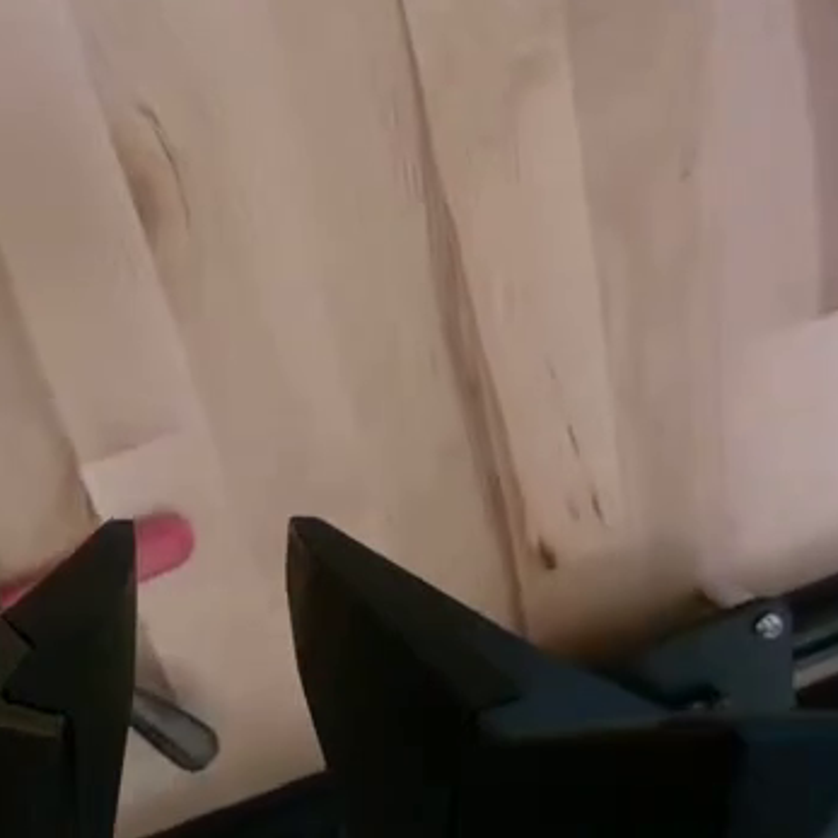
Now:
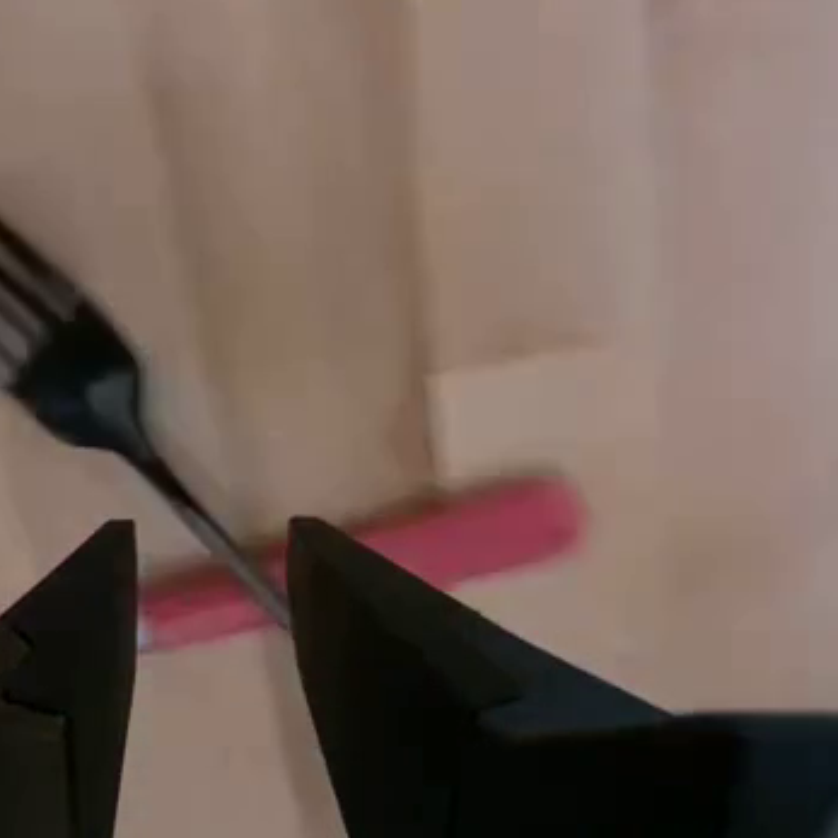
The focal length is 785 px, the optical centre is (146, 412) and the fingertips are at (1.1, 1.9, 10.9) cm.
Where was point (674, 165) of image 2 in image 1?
[190, 329]
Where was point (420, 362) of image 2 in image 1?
[68, 461]
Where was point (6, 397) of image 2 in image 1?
out of view
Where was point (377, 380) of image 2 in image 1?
[44, 477]
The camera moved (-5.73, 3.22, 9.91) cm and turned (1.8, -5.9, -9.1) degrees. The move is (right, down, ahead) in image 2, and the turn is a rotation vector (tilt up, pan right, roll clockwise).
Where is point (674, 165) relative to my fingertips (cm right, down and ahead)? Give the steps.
Match in image 1: (190, 329)
Lens distortion: small
With the camera's turn undone = (190, 329) rotated by (-1.8, 5.9, 9.1) degrees = (282, 367)
Parallax in x = 282 − 674 = -392 px
Pixels from centre = 282 − 146 = 136 px
Depth = (focal length × move right − pixels from centre × move ahead) / parallax = (785 × (-5.73) − 136 × 9.91) / (-392) = (-4498.05 − 1347.76) / (-392) = -5845.81 / (-392) = 14.9 cm
Right of the camera ≈ 10.2 cm
Down from the camera ≈ -4.8 cm
From the fingertips = (right, down, depth) − fingertips = (10.2, -4.8, 14.9) − (1.1, 1.9, 10.9) = (9.1, -6.7, 4.0) cm
Between the fingers? no
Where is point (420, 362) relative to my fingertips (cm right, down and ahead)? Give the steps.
Match in image 1: (68, 461)
Lens distortion: small
With the camera's turn undone = (68, 461) rotated by (-1.8, 5.9, 9.1) degrees = (140, 479)
Parallax in x = 140 − 420 = -280 px
Pixels from centre = 140 − 146 = -6 px
Depth = (focal length × move right − pixels from centre × move ahead) / parallax = (785 × (-5.73) − (-6) × 9.91) / (-280) = (-4498.05 − (-59.46)) / (-280) = -4438.59 / (-280) = 15.9 cm
Right of the camera = (x − centre x) × depth / focal length = (420 − 146) × 15.9 / 785 = 5.5 cm
Down from the camera = (y − centre y) × depth / focal length = (362 − 412) × 15.9 / 785 = -1.0 cm
From the fingertips = (right, down, depth) − fingertips = (5.5, -1.0, 15.9) − (1.1, 1.9, 10.9) = (4.4, -2.9, 5.0) cm
Between the fingers? no
